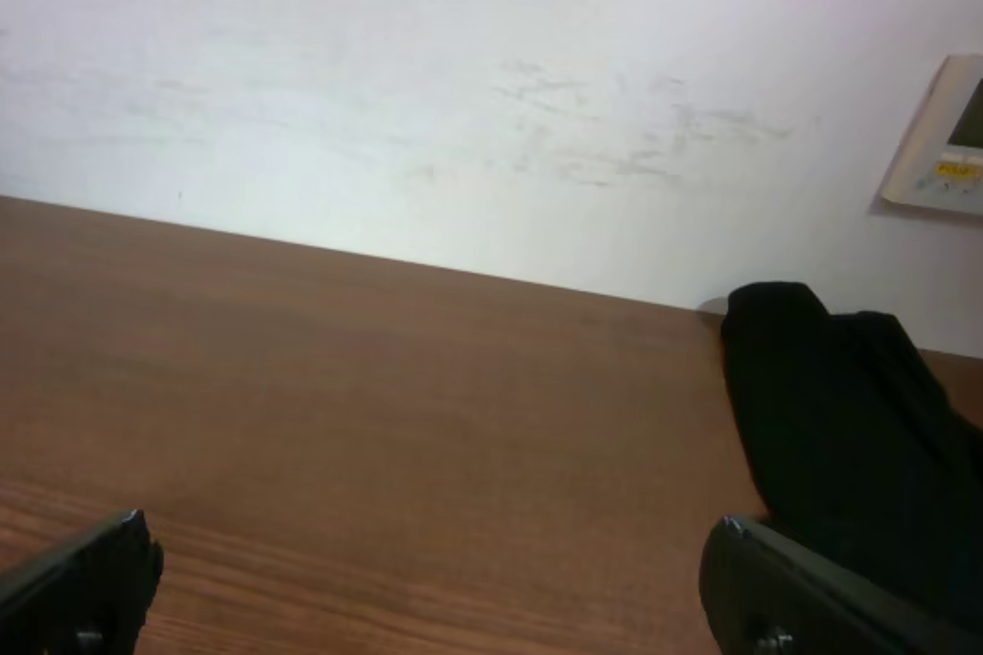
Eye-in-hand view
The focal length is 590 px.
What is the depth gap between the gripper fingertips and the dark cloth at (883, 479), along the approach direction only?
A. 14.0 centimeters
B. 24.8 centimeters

B.

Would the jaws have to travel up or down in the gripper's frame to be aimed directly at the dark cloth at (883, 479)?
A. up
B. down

B.

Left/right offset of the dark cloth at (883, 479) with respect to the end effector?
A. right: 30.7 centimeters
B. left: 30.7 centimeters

A.

